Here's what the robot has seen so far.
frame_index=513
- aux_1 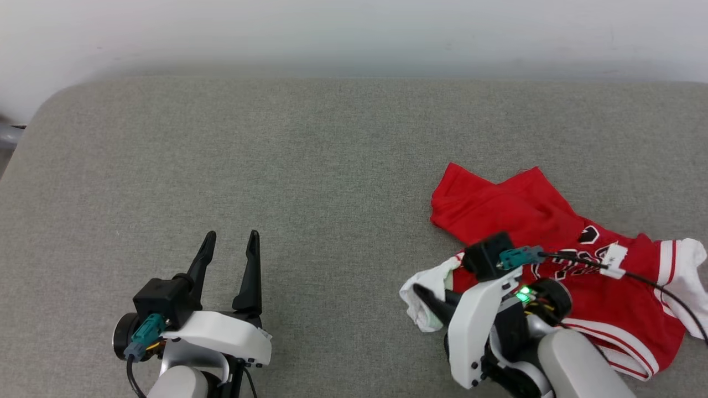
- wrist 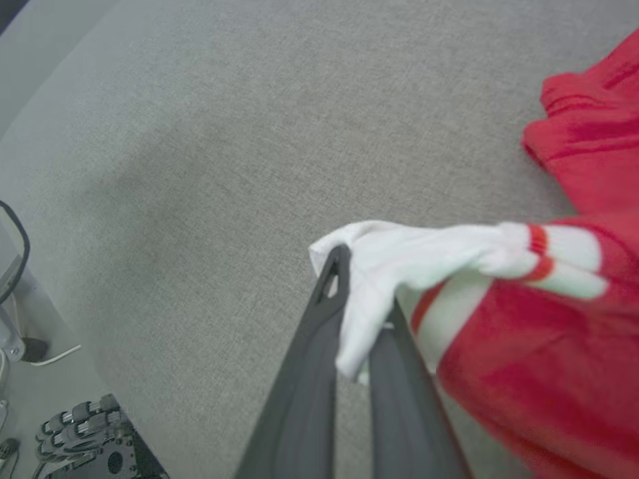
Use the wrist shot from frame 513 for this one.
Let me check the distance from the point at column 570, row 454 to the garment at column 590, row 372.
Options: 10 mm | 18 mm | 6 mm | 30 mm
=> 30 mm
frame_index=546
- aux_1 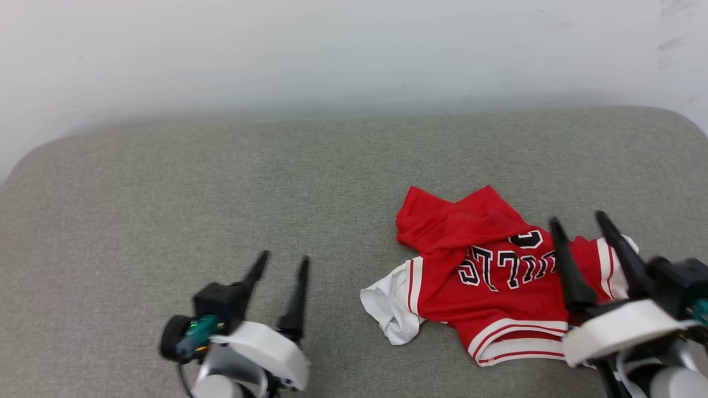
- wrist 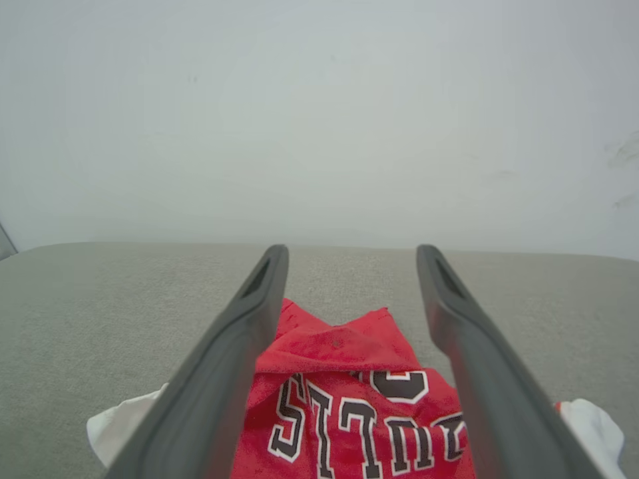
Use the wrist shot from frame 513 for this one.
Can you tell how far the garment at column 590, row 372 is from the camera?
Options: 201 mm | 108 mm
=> 108 mm
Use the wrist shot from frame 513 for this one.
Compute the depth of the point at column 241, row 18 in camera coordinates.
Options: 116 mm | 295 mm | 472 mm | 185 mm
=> 295 mm
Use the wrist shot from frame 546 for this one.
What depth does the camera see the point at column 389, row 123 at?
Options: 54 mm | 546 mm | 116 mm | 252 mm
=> 546 mm
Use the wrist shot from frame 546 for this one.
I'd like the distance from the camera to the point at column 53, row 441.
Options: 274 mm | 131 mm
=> 274 mm
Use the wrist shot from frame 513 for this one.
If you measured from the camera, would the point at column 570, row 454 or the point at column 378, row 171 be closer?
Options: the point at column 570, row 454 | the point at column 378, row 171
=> the point at column 570, row 454
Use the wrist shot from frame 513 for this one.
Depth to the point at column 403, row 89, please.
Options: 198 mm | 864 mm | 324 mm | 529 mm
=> 198 mm
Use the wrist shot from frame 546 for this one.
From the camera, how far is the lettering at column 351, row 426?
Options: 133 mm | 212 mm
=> 212 mm
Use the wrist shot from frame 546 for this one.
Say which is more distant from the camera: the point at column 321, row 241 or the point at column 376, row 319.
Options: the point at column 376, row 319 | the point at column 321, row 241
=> the point at column 321, row 241
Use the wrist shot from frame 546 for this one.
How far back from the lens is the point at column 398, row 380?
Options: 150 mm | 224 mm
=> 224 mm
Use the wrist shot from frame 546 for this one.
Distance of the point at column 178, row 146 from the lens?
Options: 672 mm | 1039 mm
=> 672 mm
